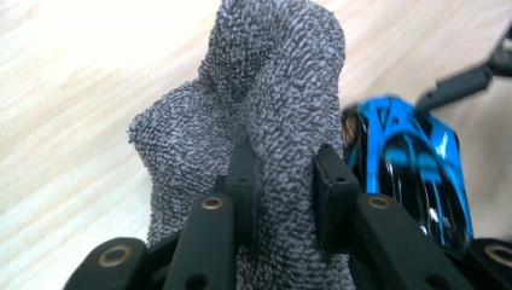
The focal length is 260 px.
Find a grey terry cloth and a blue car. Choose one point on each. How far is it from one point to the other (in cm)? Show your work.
Grey terry cloth: at (260, 96), depth ≈ 8.6 cm
Blue car: at (400, 154), depth ≈ 14.8 cm
Difference across the image ≈ 8.4 cm
Depth difference = 14.8 - 8.6 = 6.2 cm
Total distance = √(difference across the image² + depth difference²) = √(8.4² + 6.2²) = 10.4 cm
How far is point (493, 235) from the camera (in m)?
0.166
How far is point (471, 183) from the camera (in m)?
0.178
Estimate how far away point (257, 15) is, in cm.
8.5
